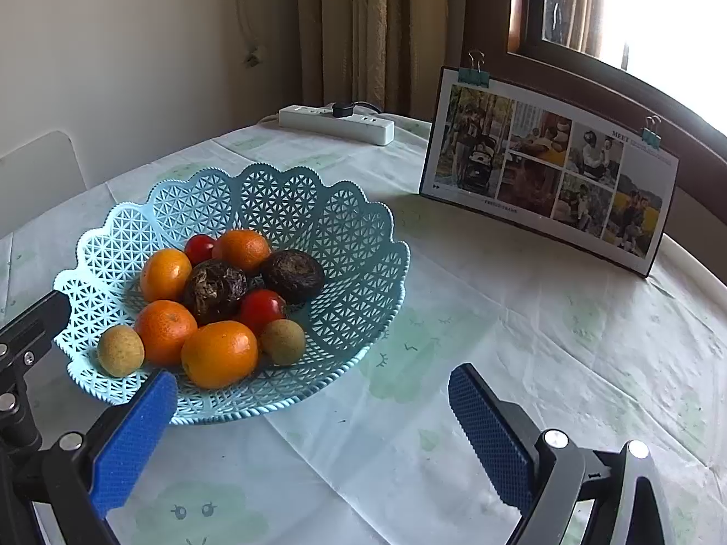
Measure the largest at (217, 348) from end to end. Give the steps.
Actual size ≈ 3.3 cm
Endpoints: (208, 324), (232, 384)
Size in the image = √((232 − 208)² + (384 − 324)²) = 65 px
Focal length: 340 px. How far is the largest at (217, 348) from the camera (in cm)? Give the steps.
Distance = focal length × actual size ÷ size in the image = 340 × 3.3 ÷ 65 = 17.3 cm
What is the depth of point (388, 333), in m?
0.208
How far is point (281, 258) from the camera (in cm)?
21.8
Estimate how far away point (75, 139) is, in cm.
54.2
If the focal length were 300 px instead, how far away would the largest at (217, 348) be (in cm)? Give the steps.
Distance = focal length × actual size ÷ size in the image = 300 × 3.3 ÷ 65 = 15.2 cm
